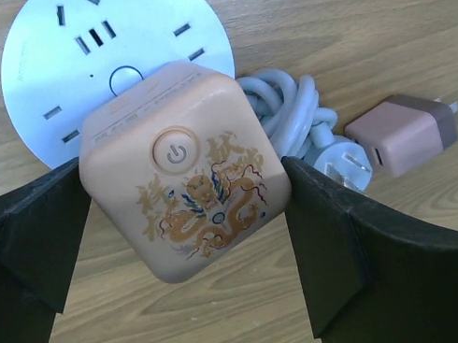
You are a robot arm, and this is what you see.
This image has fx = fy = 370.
(1) In a top-to-bottom list of what's in the photo, would the round white plastic socket disc be placed after the power button at (176, 146)?
Solution: No.
(2) Scanning the photo from its right edge to its left, does the centre come before or after the round white plastic socket disc?
Solution: Before.
